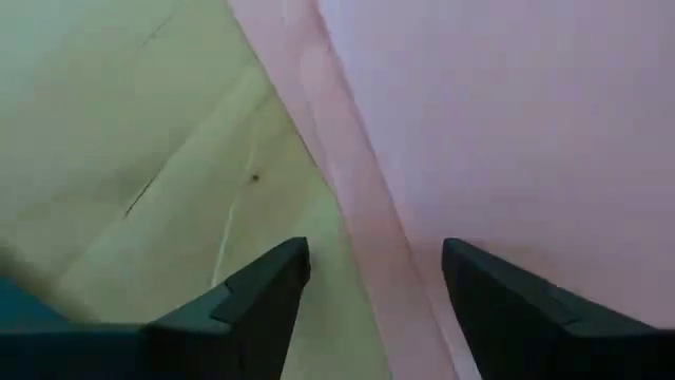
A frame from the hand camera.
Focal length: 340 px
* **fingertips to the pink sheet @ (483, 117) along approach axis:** 3.1 cm
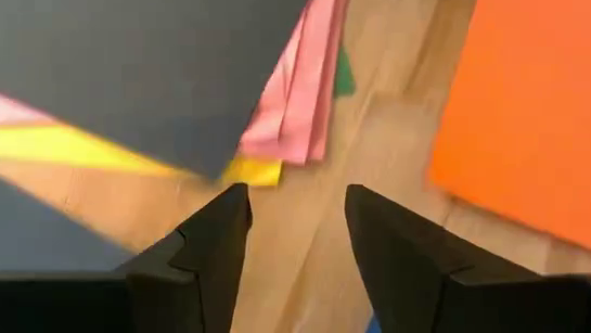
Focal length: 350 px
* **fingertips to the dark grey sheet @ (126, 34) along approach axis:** 11.8 cm
